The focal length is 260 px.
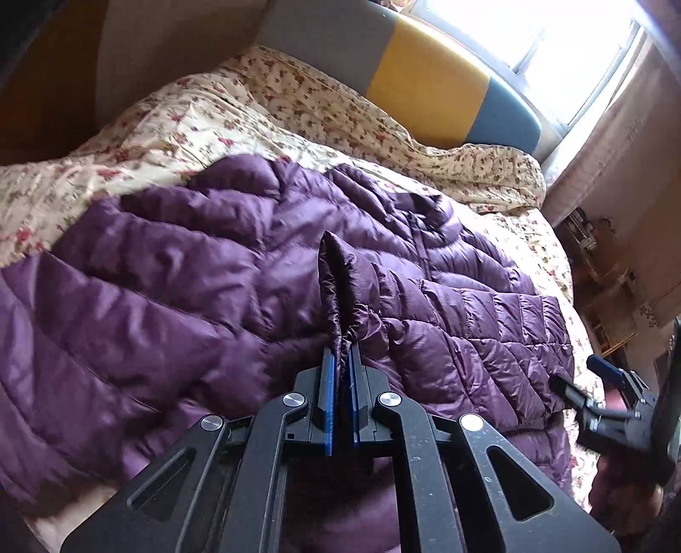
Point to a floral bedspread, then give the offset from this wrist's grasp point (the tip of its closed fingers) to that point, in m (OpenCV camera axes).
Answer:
(179, 123), offset (-0.246, -0.280, 0.159)

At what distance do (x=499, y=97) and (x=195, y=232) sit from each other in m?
1.064

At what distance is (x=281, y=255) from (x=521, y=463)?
164 millimetres

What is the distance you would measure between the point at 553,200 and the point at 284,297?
5.004ft

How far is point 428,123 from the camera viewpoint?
0.694m

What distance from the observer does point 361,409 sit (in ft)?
0.244

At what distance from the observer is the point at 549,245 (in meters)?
0.738

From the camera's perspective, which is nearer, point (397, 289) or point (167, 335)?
point (167, 335)

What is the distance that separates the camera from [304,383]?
0.088m

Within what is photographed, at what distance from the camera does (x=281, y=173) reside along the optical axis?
20.1cm

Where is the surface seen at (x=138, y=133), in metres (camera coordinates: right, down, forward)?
(-0.297, -0.222, 0.252)

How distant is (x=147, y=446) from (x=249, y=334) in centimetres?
8.4

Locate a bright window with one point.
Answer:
[566,43]

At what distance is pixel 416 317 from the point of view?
0.169 metres

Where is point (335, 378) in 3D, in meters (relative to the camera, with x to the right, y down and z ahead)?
(-0.002, 0.035, 0.093)

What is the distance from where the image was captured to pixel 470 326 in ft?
0.635

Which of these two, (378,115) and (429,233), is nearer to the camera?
(429,233)

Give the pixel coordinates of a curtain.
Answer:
(590,164)

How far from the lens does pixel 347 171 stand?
0.922 ft

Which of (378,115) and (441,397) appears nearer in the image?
(441,397)

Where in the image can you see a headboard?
(426, 98)
